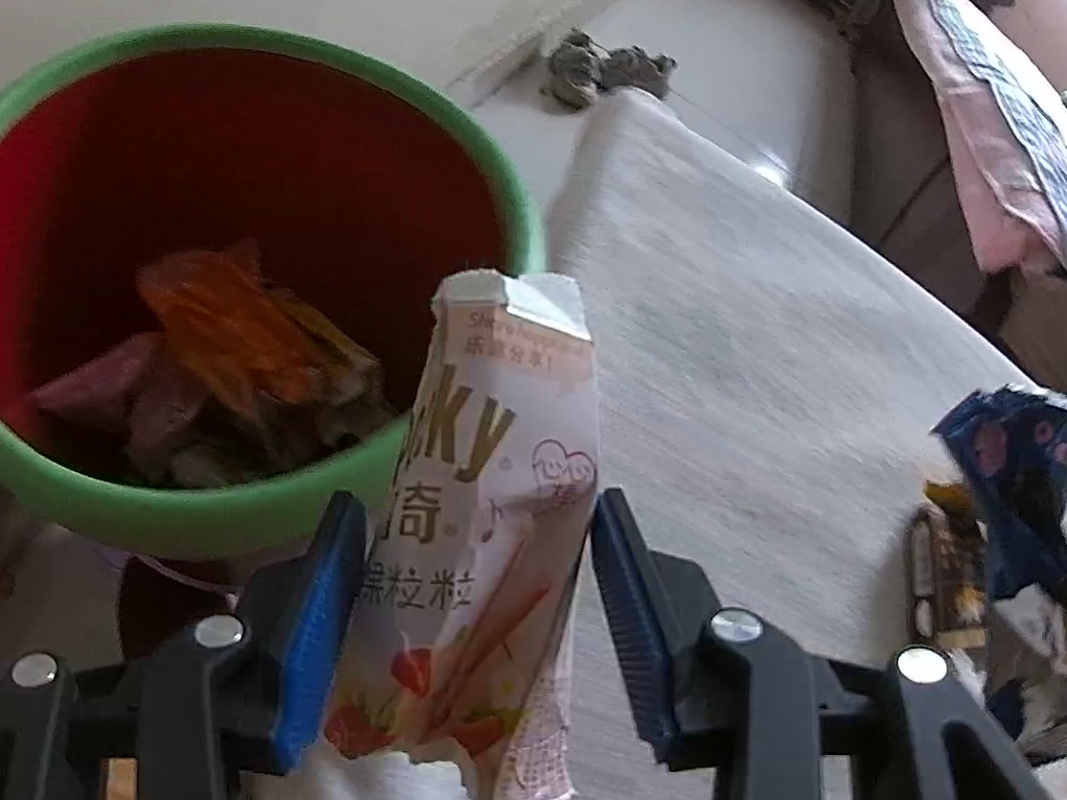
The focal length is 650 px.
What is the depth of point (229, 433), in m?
0.326
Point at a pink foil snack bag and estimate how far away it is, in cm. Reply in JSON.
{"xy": [459, 649], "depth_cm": 10.0}
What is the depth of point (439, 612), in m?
0.099
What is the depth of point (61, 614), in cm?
50.7
